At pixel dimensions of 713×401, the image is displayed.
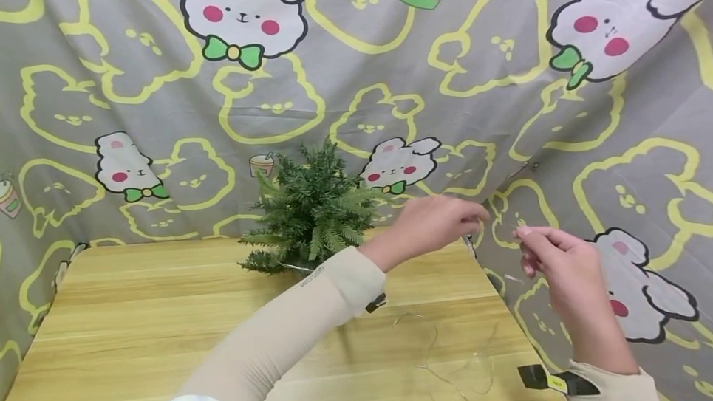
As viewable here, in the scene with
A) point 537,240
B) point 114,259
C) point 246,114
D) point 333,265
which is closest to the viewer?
point 333,265

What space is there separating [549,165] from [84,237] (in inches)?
41.59

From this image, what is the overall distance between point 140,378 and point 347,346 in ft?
1.275

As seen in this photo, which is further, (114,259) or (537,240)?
(114,259)

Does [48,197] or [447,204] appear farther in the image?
[48,197]

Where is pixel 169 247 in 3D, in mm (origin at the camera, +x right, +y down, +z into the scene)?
(-475, 132, 819)

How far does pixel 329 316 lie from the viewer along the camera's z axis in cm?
37.0

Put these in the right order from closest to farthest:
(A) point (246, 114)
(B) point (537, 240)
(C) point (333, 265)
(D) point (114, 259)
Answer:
(C) point (333, 265) → (B) point (537, 240) → (A) point (246, 114) → (D) point (114, 259)

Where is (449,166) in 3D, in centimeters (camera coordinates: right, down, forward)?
(21.0, -8.8, 83.1)

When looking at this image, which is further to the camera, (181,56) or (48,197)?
(48,197)

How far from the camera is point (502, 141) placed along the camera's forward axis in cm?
75.0

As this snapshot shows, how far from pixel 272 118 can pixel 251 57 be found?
5.00 inches

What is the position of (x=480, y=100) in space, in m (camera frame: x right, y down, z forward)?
(0.242, -0.221, 0.725)

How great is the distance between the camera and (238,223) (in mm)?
856

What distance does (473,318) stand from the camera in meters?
0.775

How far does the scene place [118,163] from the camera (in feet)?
2.141

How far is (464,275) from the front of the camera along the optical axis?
876 mm

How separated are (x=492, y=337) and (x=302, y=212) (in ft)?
1.617

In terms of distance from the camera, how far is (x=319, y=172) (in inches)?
22.89

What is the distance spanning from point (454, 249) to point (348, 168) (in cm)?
38.1

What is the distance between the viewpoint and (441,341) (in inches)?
28.37

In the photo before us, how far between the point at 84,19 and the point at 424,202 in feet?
1.840

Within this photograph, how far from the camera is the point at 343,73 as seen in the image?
64.2 centimetres
